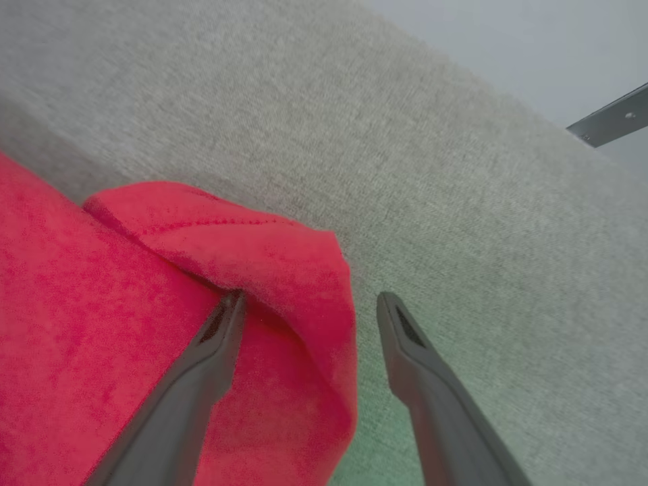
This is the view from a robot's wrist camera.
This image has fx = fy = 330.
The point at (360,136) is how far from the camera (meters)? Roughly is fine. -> roughly 0.15 meters
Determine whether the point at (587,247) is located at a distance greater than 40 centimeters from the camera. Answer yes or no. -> no
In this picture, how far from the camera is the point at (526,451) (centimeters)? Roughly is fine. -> roughly 15 centimeters
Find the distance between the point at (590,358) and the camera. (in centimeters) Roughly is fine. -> roughly 16 centimeters
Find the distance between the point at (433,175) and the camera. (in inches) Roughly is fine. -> roughly 6 inches
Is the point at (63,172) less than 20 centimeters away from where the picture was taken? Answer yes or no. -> yes
